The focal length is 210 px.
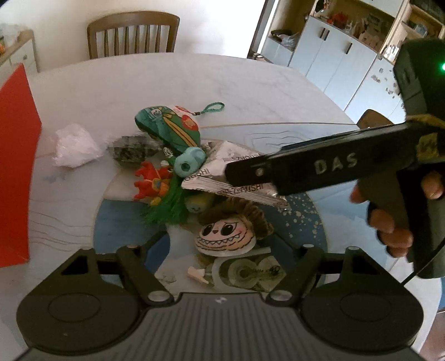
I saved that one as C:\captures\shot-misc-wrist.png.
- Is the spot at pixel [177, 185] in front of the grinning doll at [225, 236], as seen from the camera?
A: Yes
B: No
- B
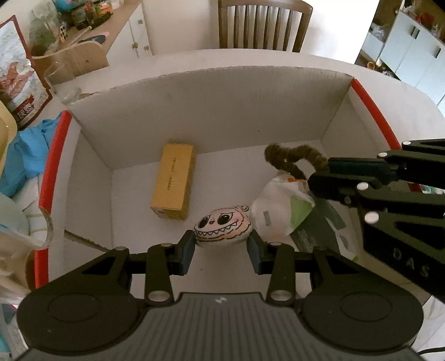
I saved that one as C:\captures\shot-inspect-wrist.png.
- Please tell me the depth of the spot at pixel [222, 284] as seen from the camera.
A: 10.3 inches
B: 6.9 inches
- B
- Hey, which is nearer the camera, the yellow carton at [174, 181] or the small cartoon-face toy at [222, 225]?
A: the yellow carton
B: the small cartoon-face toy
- B
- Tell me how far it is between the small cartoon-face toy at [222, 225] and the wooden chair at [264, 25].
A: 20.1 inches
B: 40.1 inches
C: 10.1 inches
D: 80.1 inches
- B
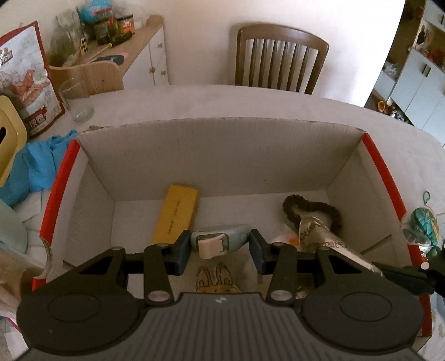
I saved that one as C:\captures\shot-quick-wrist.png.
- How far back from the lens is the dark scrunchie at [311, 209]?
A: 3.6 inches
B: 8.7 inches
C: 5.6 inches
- B
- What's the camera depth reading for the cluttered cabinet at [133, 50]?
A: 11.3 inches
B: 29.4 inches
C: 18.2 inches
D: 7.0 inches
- C
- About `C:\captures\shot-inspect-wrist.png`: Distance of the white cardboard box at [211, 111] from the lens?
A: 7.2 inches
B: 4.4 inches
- A
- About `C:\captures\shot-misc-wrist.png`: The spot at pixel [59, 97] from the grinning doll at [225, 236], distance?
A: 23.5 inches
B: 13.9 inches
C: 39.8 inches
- B
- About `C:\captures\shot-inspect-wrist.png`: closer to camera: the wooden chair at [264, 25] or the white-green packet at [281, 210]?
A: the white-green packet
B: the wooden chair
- A
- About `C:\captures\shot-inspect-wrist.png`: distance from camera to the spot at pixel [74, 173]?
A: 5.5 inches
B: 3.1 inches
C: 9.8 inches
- A
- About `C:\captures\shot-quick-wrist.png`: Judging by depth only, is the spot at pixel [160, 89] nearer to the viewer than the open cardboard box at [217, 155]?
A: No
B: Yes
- A
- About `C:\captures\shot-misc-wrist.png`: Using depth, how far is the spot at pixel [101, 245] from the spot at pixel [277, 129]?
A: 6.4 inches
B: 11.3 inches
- B
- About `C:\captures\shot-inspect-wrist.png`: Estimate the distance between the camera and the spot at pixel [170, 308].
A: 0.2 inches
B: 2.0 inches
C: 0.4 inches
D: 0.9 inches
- B
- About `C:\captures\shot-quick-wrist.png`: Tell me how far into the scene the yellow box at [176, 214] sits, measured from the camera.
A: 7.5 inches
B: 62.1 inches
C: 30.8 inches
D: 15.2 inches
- A
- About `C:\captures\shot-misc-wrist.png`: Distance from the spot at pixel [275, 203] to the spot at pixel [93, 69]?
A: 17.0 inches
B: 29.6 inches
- A
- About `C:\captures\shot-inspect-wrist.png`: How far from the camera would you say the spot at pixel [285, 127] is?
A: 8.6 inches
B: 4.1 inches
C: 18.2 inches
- A
